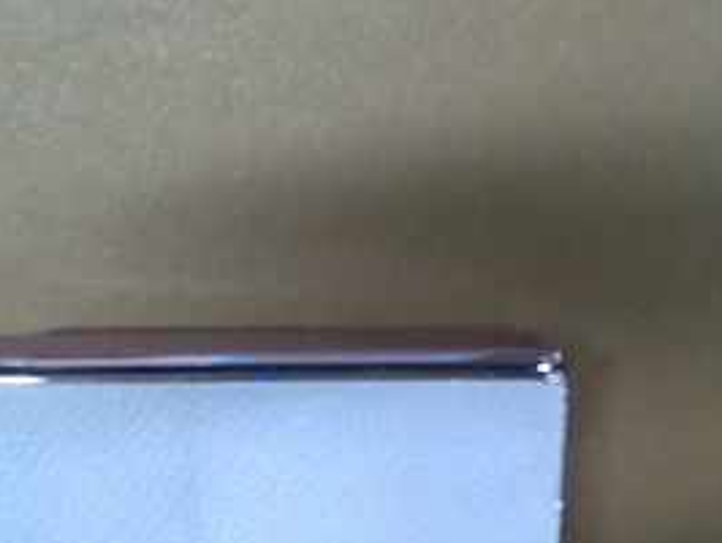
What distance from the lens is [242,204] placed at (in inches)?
5.39

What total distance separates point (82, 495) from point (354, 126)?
56 mm

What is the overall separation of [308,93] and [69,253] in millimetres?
38

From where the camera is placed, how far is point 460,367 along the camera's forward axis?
0.402ft

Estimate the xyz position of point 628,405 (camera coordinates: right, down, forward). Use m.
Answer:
(0.035, 0.018, 0.137)

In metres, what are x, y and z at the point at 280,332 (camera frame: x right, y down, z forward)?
(-0.010, 0.008, 0.136)

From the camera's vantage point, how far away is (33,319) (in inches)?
5.52

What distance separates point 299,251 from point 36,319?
37 millimetres

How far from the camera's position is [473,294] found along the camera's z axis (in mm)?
137

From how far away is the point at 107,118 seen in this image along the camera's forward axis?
137 millimetres

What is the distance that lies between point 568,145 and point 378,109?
0.080 ft

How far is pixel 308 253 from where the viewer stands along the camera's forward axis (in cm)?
13.7

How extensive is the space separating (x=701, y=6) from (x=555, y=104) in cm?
2.1

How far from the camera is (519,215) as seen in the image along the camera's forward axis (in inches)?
5.32

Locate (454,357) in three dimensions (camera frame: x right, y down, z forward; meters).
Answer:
(0.011, 0.010, 0.124)

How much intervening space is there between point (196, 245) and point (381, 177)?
2.6 centimetres

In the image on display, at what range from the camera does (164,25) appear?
13.5 centimetres

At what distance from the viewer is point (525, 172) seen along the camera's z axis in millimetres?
134
